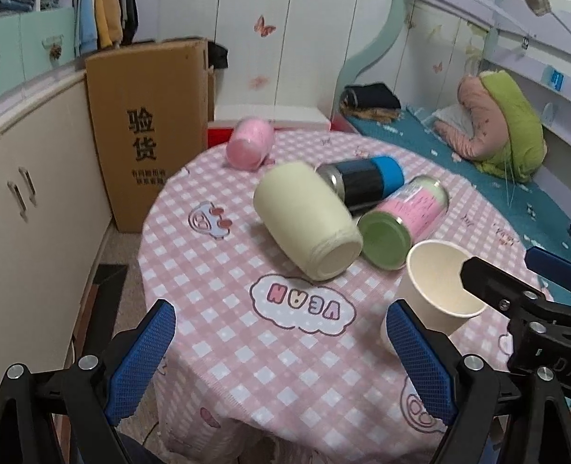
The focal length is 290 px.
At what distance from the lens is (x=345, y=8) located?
4.256 feet

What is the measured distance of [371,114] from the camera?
58.70 inches

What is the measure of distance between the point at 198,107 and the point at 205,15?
2.575 ft

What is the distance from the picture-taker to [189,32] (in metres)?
1.27

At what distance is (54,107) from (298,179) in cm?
87.3

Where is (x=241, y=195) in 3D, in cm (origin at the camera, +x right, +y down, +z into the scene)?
(-5.7, -4.7, 37.3)

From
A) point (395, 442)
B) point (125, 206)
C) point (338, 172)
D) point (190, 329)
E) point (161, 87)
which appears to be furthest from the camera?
point (125, 206)

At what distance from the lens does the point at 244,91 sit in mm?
1576

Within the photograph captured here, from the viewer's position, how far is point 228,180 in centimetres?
40.1

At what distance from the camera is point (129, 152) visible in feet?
3.25

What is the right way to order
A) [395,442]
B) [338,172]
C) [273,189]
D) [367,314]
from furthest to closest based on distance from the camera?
1. [338,172]
2. [273,189]
3. [367,314]
4. [395,442]

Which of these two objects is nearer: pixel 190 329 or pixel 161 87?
pixel 190 329

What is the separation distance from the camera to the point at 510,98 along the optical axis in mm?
1114

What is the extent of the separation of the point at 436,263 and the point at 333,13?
67.39 inches

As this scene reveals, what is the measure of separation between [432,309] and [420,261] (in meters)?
0.05

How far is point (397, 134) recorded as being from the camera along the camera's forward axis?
142.1 cm

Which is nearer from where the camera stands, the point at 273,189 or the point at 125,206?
the point at 273,189

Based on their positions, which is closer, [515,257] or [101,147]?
[515,257]

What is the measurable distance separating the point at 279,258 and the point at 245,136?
19.5cm

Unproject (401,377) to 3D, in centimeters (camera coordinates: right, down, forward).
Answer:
(9.7, 12.2, 20.6)

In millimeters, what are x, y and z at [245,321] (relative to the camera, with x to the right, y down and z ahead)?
(-34, 76, 237)

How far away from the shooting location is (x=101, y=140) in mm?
932

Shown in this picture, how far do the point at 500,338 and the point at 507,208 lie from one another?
1.11 metres
